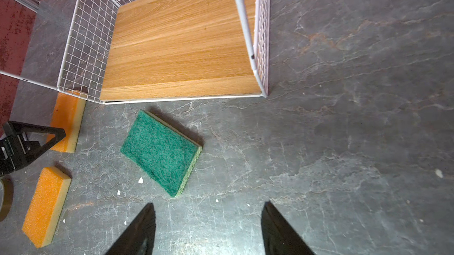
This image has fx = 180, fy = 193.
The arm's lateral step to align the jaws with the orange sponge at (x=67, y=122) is 27.0cm to the left.
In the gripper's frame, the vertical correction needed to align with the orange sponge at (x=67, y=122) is 8.2cm down.
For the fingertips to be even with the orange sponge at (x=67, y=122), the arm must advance 24.5cm.
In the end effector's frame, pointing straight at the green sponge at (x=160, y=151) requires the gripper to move down.
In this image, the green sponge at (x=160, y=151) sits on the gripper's left.
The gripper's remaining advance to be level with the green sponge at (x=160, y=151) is 13.4cm.
